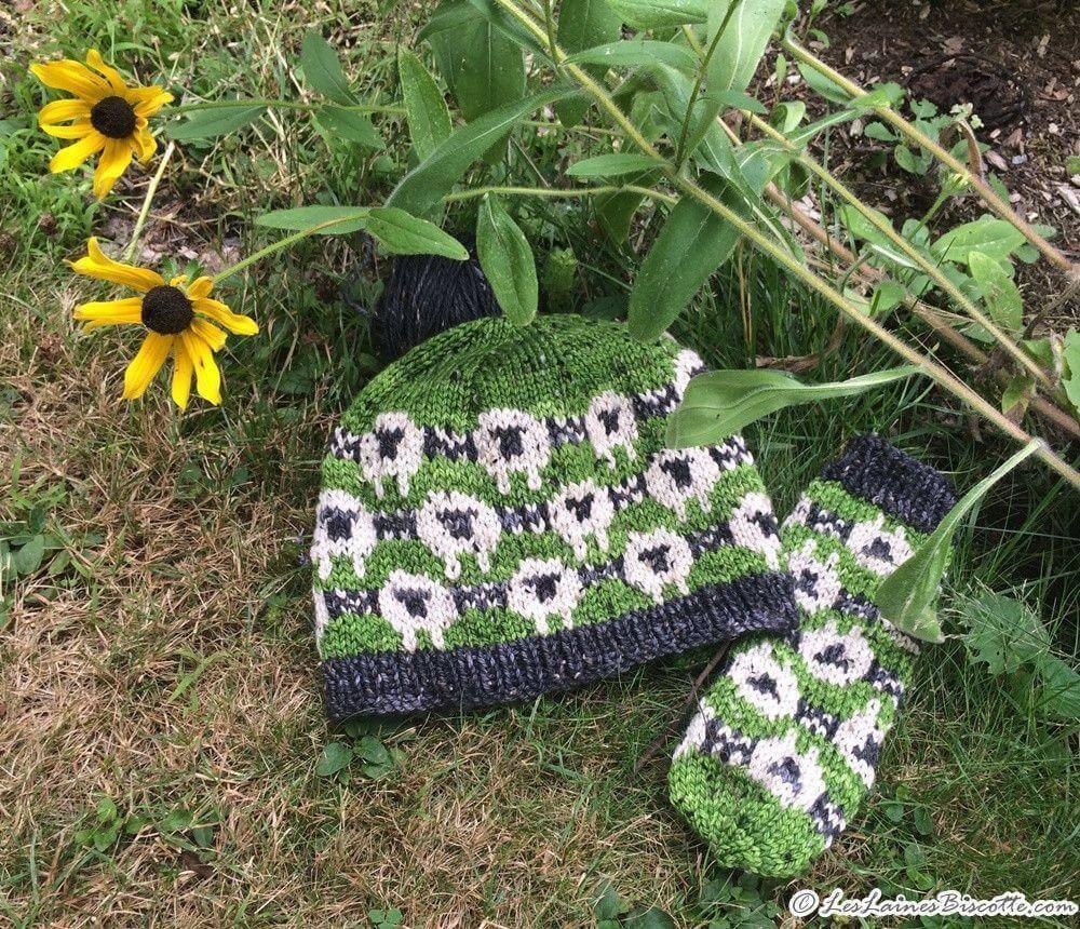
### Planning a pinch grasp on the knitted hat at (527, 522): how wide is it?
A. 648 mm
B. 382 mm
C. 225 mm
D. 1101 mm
C

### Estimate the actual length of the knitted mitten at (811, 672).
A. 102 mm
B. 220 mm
B

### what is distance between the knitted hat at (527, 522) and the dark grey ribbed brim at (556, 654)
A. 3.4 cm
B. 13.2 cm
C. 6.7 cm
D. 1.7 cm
C

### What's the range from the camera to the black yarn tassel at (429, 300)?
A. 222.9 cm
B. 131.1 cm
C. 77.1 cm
C

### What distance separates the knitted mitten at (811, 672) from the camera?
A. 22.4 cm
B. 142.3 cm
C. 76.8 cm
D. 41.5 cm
C

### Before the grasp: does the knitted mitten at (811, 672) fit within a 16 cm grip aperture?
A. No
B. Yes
B

